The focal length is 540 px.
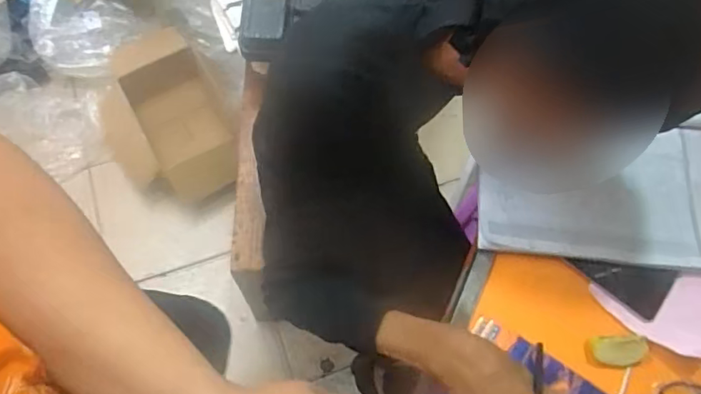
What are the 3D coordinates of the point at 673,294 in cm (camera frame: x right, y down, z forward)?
(37.7, 11.4, 64.8)

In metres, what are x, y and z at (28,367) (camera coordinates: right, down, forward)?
(-0.191, 0.101, 0.312)

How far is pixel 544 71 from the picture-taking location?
1.684 feet

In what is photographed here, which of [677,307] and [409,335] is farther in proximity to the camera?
[677,307]

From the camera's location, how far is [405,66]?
552 millimetres

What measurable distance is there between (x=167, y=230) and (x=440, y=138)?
2.810 ft

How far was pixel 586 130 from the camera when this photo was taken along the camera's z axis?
1.784 ft

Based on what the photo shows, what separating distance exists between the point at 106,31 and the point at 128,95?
212mm

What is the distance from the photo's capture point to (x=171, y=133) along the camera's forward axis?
1.711 metres

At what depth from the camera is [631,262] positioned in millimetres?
635

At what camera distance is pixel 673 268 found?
0.655m

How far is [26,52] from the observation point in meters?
1.653

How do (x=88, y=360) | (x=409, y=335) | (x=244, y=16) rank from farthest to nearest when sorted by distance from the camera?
(x=244, y=16)
(x=409, y=335)
(x=88, y=360)

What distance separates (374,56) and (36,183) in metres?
0.336

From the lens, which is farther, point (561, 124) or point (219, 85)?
point (219, 85)

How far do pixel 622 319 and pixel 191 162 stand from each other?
1.240 meters

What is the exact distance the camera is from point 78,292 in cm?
33.2

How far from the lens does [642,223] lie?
0.662 m

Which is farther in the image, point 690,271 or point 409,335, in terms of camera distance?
point 690,271

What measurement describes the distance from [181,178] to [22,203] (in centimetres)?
128.4

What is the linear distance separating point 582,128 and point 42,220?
1.577 feet

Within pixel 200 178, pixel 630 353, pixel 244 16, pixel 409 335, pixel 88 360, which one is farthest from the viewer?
pixel 200 178

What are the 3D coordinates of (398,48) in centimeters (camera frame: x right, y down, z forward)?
(4.6, -14.5, 52.4)
